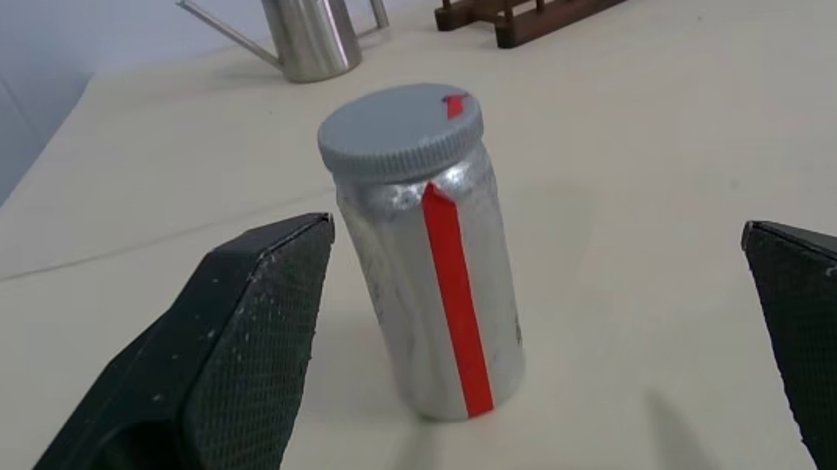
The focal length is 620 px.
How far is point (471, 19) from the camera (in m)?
0.588
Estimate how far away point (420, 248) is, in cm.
17.1
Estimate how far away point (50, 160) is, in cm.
46.9
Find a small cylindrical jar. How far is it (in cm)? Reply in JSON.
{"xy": [405, 154], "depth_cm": 16.1}
